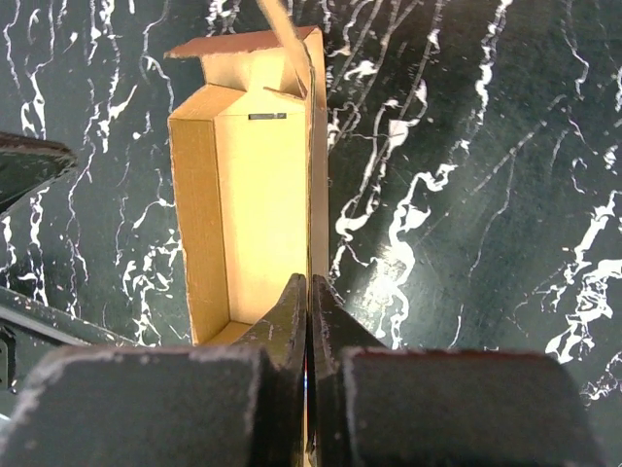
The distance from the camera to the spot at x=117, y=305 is 36.2 centimetres.
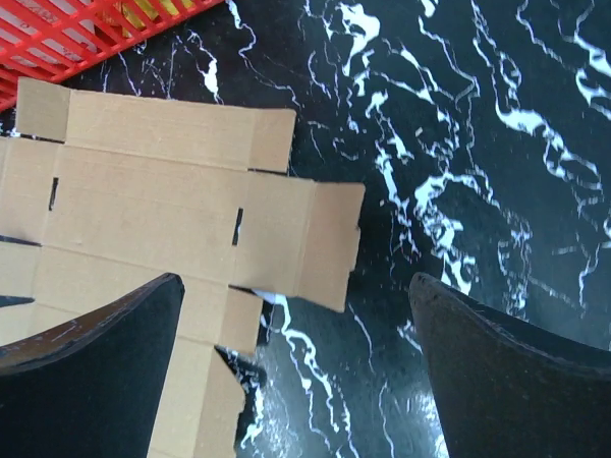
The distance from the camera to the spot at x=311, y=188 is 30.2 centimetres.
